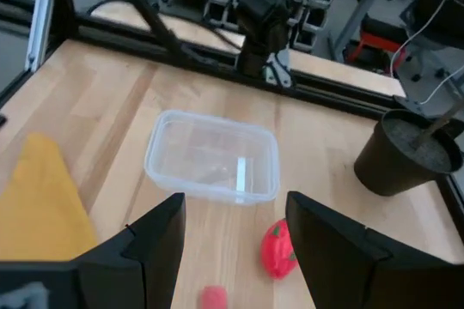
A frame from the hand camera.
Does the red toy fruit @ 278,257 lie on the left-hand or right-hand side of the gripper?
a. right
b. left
a. right
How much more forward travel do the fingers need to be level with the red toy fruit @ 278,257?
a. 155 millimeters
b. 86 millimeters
a. 155 millimeters
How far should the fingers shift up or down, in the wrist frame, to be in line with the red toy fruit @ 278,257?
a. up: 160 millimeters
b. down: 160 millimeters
b. down: 160 millimeters
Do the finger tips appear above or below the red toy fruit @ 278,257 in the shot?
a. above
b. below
a. above
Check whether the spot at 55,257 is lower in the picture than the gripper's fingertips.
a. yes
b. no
a. yes
